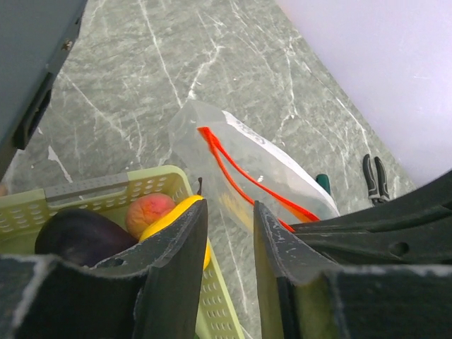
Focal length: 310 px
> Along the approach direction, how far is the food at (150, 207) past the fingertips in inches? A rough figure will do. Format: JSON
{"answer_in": 4}
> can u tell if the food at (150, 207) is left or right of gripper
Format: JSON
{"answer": "left"}
